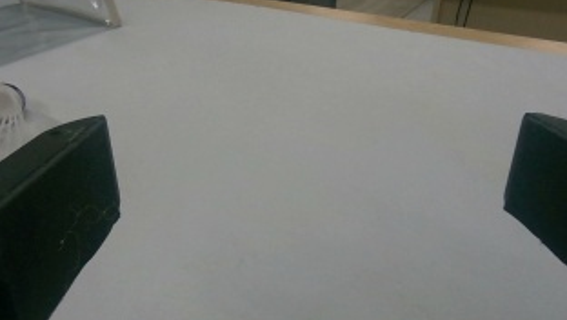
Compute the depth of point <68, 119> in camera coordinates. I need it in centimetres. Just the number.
29.0

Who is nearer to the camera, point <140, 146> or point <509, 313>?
point <509, 313>

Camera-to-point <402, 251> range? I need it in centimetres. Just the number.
18.4

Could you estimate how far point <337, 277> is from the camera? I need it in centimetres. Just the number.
17.5

